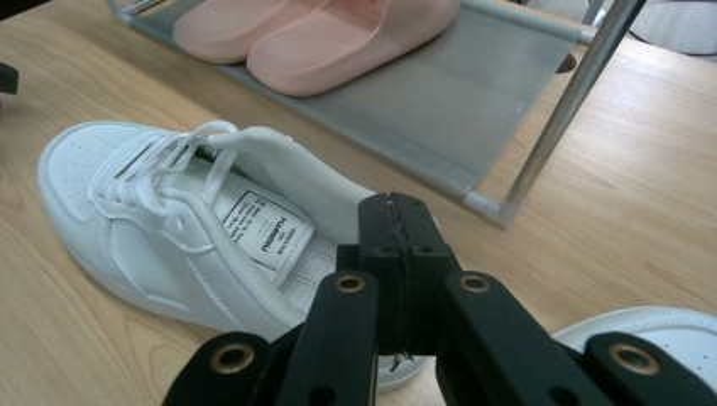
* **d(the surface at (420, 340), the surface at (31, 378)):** 24.9 cm
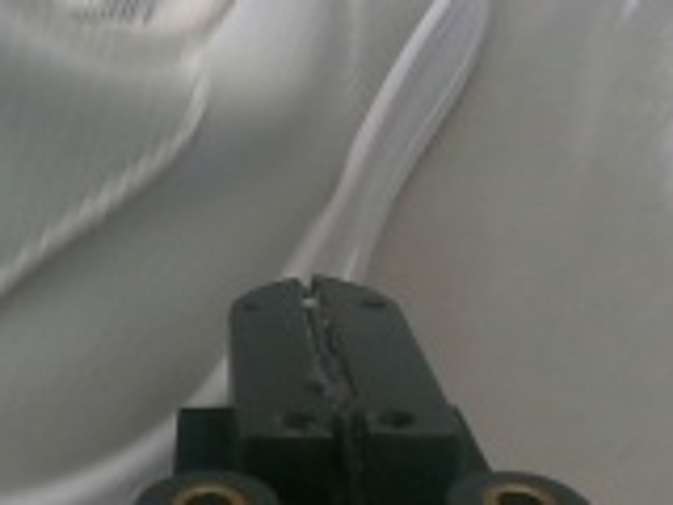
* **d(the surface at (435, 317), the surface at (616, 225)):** 4.4 cm
